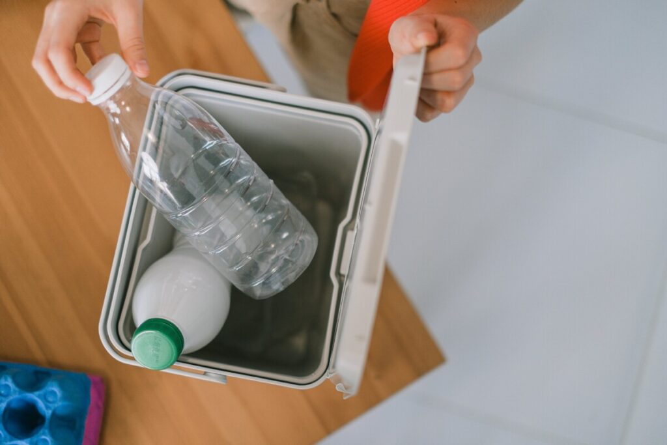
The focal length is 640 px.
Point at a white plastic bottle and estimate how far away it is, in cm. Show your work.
Pixel: (178, 306)
Edge pixels: (150, 367), (200, 254)
Size in pixels = √((200 - 150)² + (367 - 254)²) = 124 px
Physical size ≈ 9.7 cm
Depth = focal length × physical size / size in pixels = 640 × 9.7 / 124 = 50.1 cm
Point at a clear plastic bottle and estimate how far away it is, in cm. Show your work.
Pixel: (204, 182)
Edge pixels: (94, 66), (294, 278)
Size in pixels = √((294 - 94)² + (278 - 66)²) = 291 px
Physical size ≈ 26.2 cm
Depth = focal length × physical size / size in pixels = 640 × 26.2 / 291 = 57.6 cm
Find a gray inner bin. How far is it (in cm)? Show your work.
Pixel: (326, 204)
Edge pixels: (254, 374), (302, 108)
Size in pixels = √((302 - 254)² + (374 - 108)²) = 270 px
Physical size ≈ 25.1 cm
Depth = focal length × physical size / size in pixels = 640 × 25.1 / 270 = 59.5 cm
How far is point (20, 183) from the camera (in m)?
0.570
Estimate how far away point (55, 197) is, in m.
0.571
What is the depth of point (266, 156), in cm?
62.1
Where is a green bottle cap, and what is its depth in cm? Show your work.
Pixel: (157, 343)
Edge pixels: (139, 363), (175, 325)
Size in pixels = √((175 - 139)² + (363 - 325)²) = 52 px
Physical size ≈ 3.7 cm
Depth = focal length × physical size / size in pixels = 640 × 3.7 / 52 = 45.5 cm
